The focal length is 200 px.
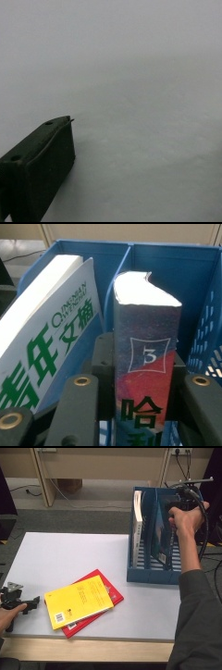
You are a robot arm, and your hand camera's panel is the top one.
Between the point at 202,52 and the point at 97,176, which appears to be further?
the point at 202,52

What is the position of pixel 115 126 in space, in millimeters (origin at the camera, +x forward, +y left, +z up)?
(110, -3, -8)

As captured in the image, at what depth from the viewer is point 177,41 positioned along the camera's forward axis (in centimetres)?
13.4

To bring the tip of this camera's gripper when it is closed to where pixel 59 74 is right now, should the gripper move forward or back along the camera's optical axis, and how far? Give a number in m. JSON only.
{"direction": "forward", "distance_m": 0.021}

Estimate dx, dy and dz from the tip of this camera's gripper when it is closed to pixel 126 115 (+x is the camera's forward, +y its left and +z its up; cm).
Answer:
(0.1, 1.8, 0.5)

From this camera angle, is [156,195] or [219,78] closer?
[156,195]

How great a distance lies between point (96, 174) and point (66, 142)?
25mm

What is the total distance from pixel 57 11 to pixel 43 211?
5.70 inches

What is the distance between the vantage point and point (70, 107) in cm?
11.9

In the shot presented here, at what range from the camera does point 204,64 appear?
12.2cm

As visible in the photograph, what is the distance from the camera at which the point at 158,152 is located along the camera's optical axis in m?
0.100

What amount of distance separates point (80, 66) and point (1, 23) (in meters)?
0.076

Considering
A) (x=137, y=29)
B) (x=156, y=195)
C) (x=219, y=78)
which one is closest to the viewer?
(x=156, y=195)

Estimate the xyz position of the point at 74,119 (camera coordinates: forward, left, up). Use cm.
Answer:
(11.5, 1.9, -0.5)

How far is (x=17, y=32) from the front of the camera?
0.155 m

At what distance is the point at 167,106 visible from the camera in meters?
0.111

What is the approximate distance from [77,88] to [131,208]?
7.4cm

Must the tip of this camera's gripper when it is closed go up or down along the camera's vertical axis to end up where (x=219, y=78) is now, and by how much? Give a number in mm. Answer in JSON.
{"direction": "up", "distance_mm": 28}

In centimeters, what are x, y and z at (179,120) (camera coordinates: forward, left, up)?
(10.6, -3.8, -0.5)

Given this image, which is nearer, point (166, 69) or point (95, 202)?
point (95, 202)

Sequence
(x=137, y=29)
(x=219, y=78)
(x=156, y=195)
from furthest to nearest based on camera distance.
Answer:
1. (x=137, y=29)
2. (x=219, y=78)
3. (x=156, y=195)

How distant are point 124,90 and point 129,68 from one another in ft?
0.057

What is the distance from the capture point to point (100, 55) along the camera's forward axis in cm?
13.5

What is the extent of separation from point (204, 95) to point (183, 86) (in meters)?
0.014

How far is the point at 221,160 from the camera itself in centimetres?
9.3

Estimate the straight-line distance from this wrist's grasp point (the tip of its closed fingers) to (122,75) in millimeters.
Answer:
38

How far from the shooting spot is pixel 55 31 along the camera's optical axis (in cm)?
15.2
